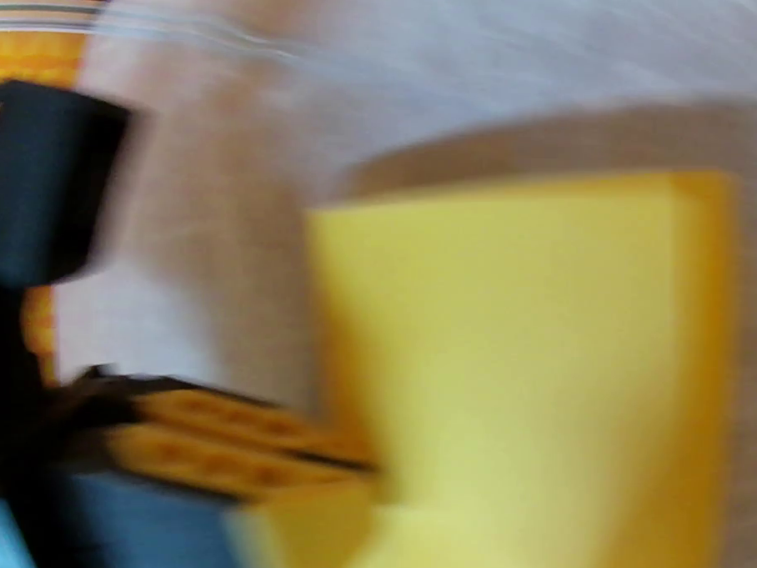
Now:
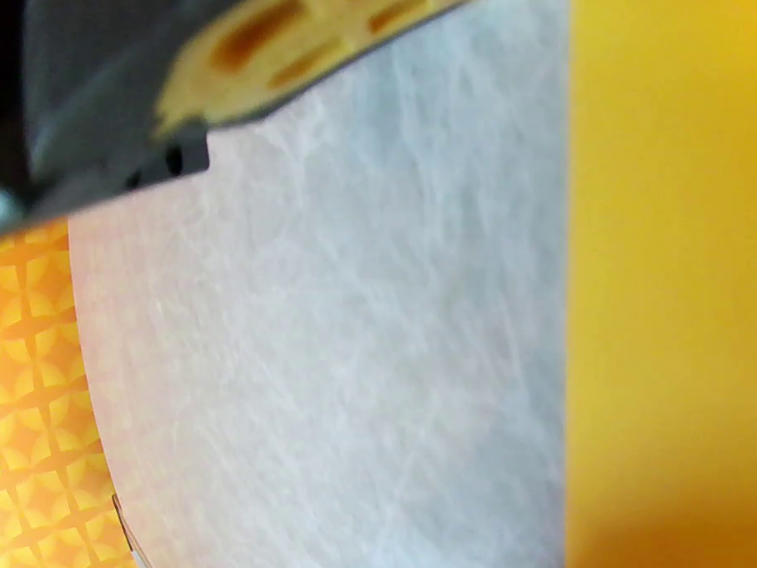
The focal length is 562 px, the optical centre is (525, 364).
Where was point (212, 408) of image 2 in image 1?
out of view
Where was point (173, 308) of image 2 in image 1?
hidden
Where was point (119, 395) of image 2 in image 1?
hidden
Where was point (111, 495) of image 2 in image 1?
out of view
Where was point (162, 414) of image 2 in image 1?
out of view
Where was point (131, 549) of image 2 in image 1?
out of view
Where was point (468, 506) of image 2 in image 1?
out of view
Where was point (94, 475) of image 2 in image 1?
out of view
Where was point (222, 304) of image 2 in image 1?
hidden
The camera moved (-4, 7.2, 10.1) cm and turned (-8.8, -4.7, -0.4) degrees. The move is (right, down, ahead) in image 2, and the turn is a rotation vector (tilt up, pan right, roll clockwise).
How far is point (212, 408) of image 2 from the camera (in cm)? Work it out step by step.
Same point in image 1: out of view, so can't triangulate
Depth ≈ 16.0 cm
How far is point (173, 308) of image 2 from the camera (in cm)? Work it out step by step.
Same point in image 1: hidden, so can't triangulate
Depth ≈ 16.6 cm
